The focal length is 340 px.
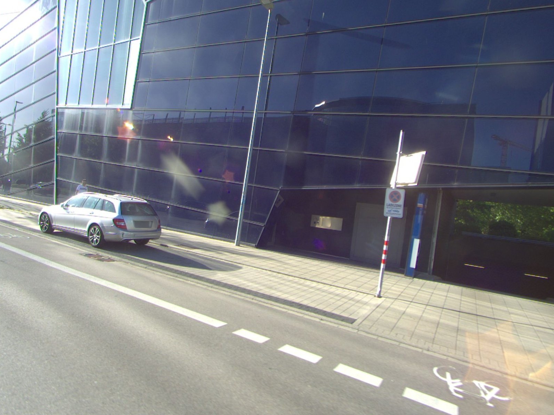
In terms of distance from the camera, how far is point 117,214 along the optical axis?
9.09 meters

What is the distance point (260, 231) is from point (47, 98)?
17643 millimetres

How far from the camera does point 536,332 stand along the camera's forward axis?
6351mm

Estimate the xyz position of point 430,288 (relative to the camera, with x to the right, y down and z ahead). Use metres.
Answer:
(3.88, 1.99, 8.86)

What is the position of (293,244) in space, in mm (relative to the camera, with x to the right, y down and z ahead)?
(648, 1483, 14154)

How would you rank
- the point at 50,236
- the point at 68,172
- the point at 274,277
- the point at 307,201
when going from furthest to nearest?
the point at 68,172
the point at 307,201
the point at 50,236
the point at 274,277

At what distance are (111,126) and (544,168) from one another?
17744 millimetres

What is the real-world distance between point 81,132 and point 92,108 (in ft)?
4.98

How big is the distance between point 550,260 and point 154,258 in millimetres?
22217

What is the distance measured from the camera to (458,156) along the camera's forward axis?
982 centimetres

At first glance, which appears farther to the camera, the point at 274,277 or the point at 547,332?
the point at 274,277

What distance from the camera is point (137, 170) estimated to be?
635 inches

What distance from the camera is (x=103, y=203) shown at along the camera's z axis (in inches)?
373

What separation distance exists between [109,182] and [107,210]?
29.6 feet

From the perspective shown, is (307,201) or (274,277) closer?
(274,277)

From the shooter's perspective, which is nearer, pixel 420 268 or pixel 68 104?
pixel 420 268

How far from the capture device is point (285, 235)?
47.2 feet

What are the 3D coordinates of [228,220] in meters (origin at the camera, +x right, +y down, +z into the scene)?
(-1.95, 0.51, 13.39)

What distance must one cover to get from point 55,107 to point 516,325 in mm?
23717

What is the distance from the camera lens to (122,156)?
16.8 m

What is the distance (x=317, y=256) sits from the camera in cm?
1237

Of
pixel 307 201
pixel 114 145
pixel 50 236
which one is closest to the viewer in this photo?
pixel 50 236

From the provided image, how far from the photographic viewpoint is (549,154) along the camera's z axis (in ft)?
29.1
